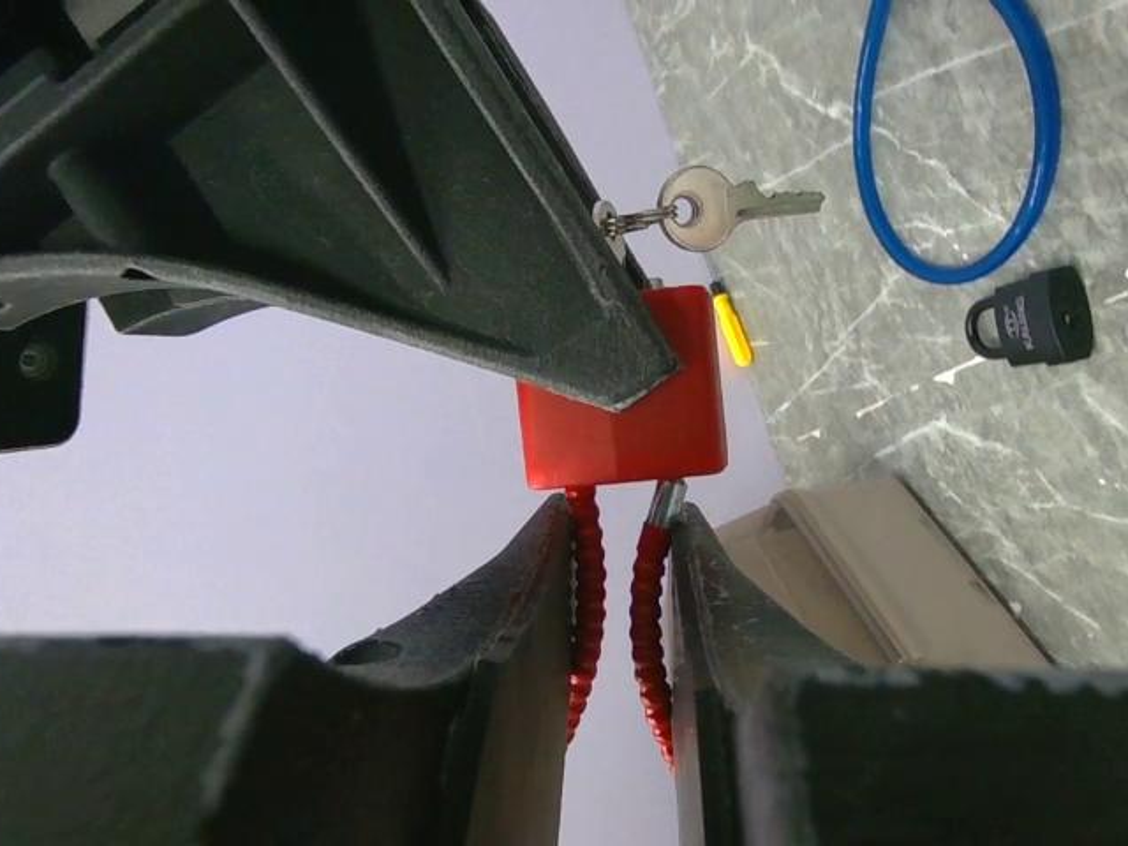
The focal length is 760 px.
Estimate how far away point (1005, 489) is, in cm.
54.2
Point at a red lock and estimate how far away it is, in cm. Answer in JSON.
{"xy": [651, 441], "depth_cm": 12.4}
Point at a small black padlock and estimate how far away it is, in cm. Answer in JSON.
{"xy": [1040, 307], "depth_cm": 44.6}
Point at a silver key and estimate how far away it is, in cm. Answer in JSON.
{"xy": [723, 203], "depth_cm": 13.1}
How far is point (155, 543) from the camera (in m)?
0.634
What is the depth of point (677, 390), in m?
0.122
